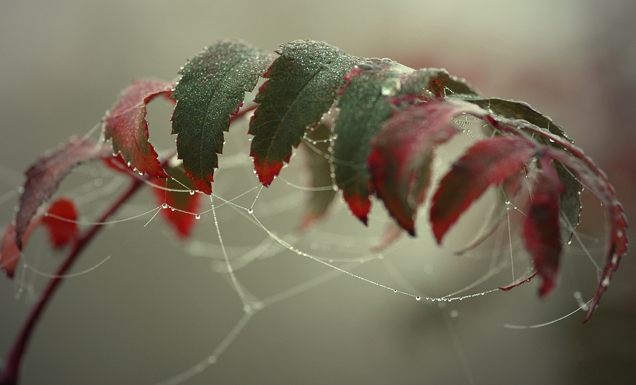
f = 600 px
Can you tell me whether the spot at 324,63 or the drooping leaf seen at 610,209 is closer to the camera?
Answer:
the drooping leaf seen at 610,209
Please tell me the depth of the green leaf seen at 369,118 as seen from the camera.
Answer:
about 0.124 m
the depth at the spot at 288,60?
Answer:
about 0.144 m
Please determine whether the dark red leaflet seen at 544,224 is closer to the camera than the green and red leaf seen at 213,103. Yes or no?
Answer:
yes
